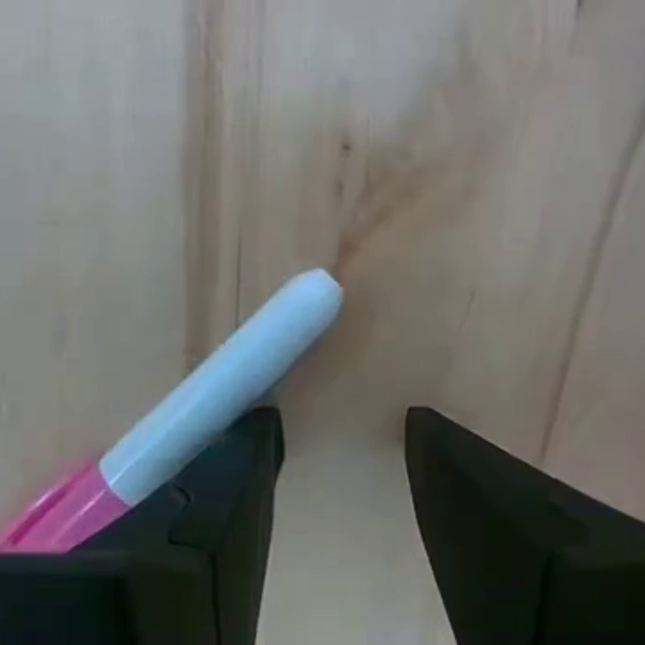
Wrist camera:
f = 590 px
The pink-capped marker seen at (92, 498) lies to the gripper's left.
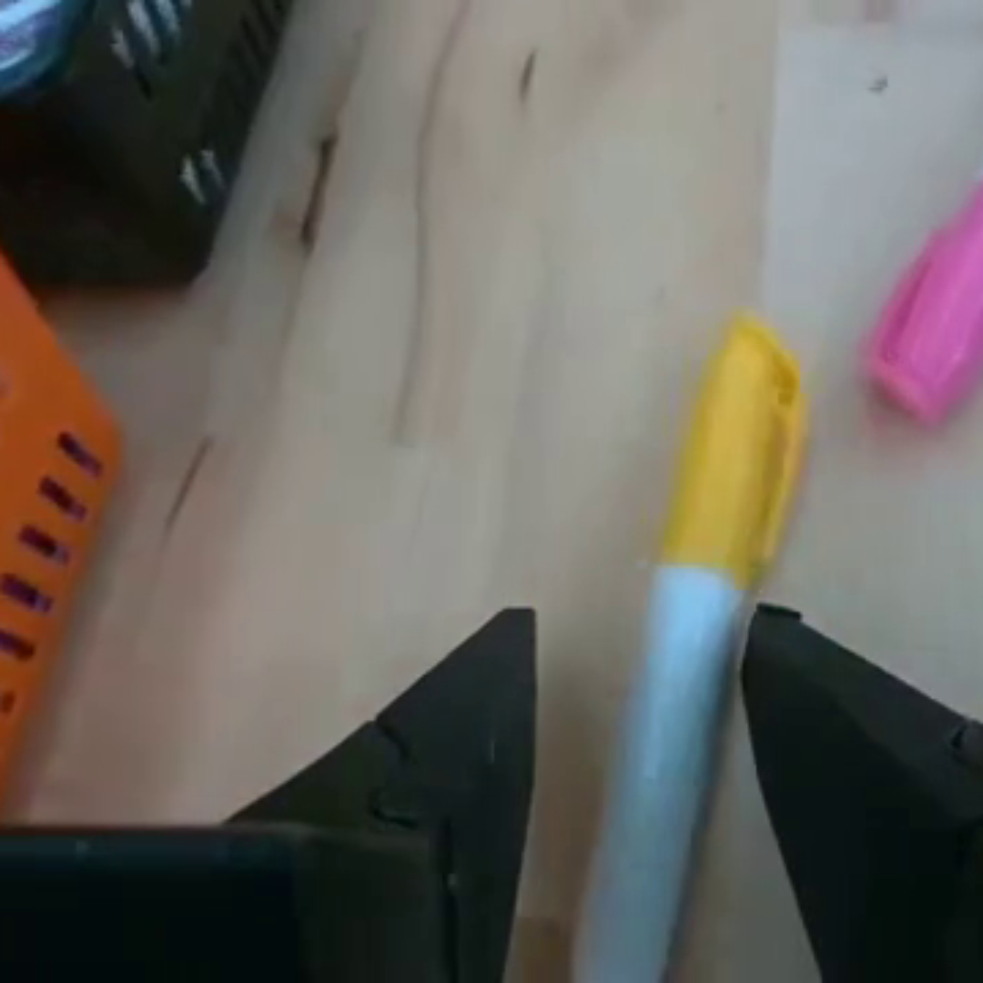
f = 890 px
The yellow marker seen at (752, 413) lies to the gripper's right.
